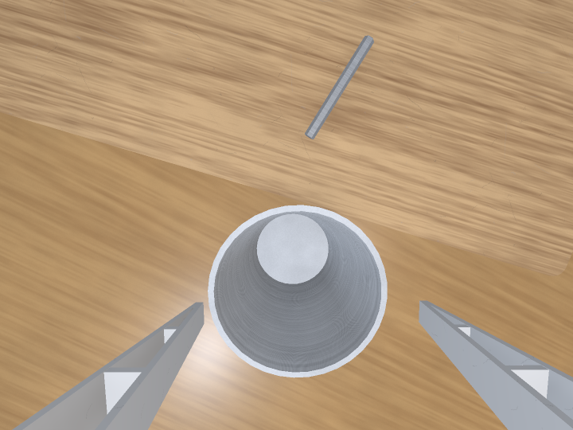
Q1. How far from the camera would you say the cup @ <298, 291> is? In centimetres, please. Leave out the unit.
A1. 25.0

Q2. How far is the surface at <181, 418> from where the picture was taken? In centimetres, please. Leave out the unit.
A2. 28.2

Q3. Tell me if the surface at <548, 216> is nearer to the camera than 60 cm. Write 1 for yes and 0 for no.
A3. 1

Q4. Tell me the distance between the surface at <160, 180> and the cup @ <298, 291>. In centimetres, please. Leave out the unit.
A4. 13.9

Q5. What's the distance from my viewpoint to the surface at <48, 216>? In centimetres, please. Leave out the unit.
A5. 25.9

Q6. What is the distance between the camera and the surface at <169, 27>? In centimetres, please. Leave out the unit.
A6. 24.0

